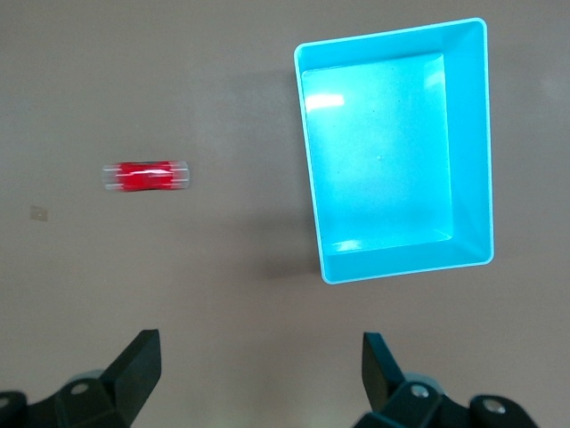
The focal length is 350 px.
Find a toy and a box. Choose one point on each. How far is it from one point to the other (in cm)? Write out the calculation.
Toy: pixel (145, 176), depth ≈ 55.3 cm
Box: pixel (396, 146), depth ≈ 54.6 cm
Difference across the image ≈ 40.4 cm
Depth difference = 55.3 - 54.6 = 0.7 cm
Straight-line distance = sqrt(difference across the image^2 + depth difference^2) = sqrt(40.4^2 + 0.7^2) = 40.4 cm
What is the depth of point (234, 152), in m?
0.549
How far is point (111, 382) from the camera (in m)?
0.113
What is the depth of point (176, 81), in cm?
53.2
